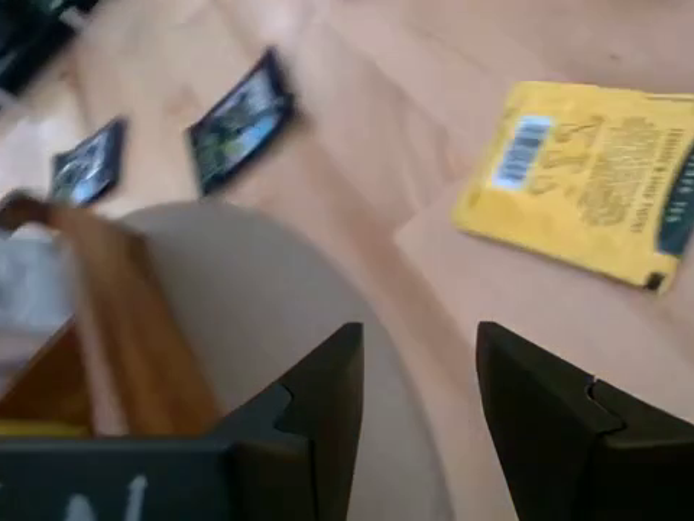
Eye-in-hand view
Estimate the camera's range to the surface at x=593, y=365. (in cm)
13.3 cm
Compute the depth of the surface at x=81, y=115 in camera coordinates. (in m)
0.386 m
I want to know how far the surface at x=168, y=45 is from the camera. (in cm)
35.4 cm
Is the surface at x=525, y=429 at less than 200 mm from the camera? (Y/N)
Y
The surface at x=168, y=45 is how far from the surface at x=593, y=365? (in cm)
35.6 cm
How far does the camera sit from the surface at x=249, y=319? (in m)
0.210 m
